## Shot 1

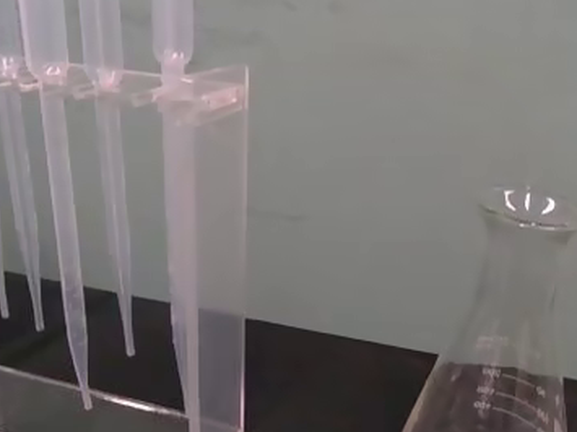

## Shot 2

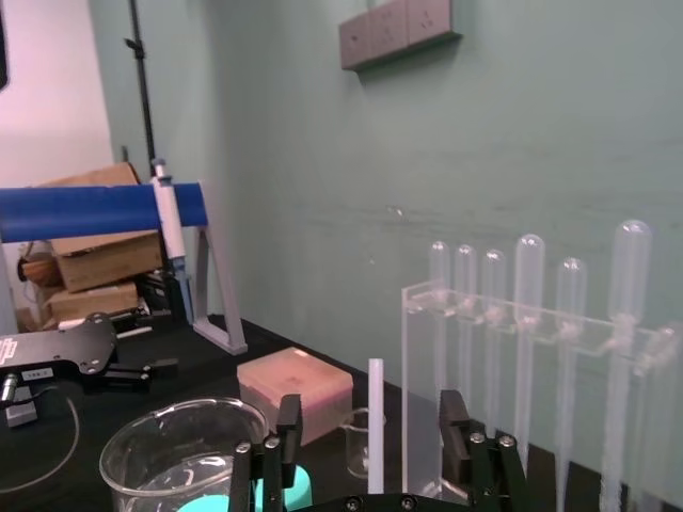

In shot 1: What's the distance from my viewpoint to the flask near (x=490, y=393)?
about 24 centimeters
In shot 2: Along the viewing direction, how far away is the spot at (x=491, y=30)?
about 64 centimeters
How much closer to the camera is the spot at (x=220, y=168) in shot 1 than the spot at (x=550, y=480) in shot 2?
11 centimeters
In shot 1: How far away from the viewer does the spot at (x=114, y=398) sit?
about 35 centimeters
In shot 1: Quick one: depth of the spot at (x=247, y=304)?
about 76 centimeters
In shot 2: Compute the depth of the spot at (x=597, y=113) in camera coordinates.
about 55 centimeters
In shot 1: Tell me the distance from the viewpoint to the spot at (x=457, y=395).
about 25 centimeters
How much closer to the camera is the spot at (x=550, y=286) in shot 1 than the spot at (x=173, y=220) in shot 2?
37 centimeters
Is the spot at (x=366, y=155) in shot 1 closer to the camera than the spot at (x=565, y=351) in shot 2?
nope
